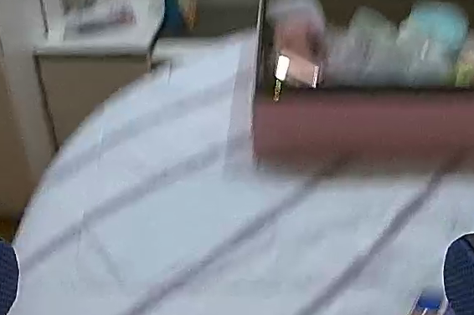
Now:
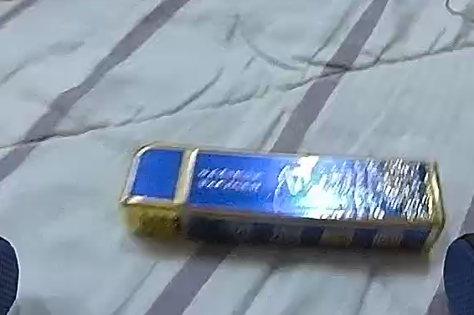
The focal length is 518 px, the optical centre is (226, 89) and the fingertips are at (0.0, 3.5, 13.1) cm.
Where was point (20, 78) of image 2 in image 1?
[321, 241]
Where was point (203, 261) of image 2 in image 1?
out of view
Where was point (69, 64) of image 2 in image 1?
[353, 237]
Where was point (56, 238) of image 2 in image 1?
out of view
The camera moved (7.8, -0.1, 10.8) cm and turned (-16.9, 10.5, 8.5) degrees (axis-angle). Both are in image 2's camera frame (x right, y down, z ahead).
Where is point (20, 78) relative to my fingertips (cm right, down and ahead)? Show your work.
Same point in image 1: (321, 241)
Lens distortion: too large to triangulate
Depth ≈ 17.0 cm
Right of the camera ≈ -7.2 cm
Down from the camera ≈ -0.4 cm
From the fingertips = (right, down, depth) - fingertips = (-7.2, -0.4, 17.0) - (0.0, 3.5, 13.1) = (-7.2, -3.9, 3.9) cm
Would closing now pinch that exact spot? no
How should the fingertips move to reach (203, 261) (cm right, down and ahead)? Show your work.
Same point in image 1: out of view, so can't triangulate
Depth ≈ 12.1 cm
Right of the camera ≈ -0.6 cm
Down from the camera ≈ 4.2 cm
From the fingertips = (right, down, depth) - fingertips = (-0.6, 4.2, 12.1) - (0.0, 3.5, 13.1) = (-0.6, 0.7, -1.0) cm
Would closing now pinch that exact spot? yes
